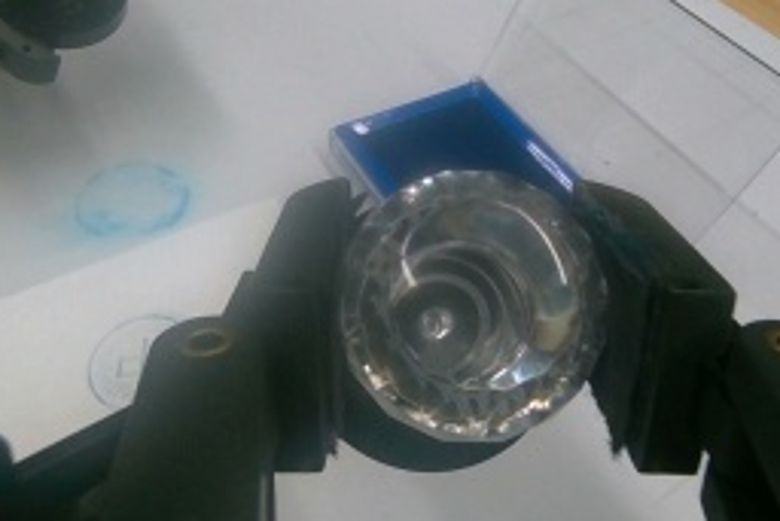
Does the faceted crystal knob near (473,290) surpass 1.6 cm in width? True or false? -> True
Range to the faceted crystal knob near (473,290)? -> 8.6 cm
